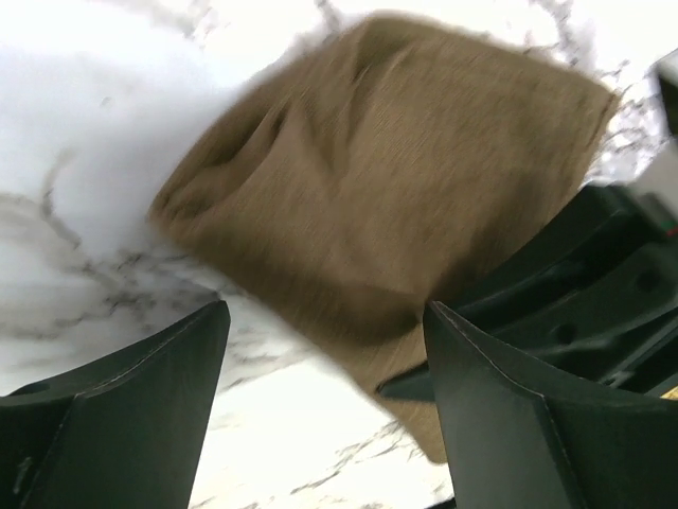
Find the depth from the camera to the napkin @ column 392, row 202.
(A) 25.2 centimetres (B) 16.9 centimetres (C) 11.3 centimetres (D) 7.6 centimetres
(B) 16.9 centimetres
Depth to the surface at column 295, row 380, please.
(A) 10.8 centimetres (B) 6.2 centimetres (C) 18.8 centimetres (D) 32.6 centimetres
(C) 18.8 centimetres
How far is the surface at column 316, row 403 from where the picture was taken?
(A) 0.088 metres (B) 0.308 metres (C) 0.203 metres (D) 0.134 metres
(C) 0.203 metres
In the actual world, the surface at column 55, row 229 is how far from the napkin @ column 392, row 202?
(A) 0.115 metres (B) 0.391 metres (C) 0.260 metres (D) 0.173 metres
(A) 0.115 metres
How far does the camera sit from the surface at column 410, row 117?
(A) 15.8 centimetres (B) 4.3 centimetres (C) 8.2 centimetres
(A) 15.8 centimetres
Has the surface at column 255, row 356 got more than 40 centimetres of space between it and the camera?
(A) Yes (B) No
(B) No
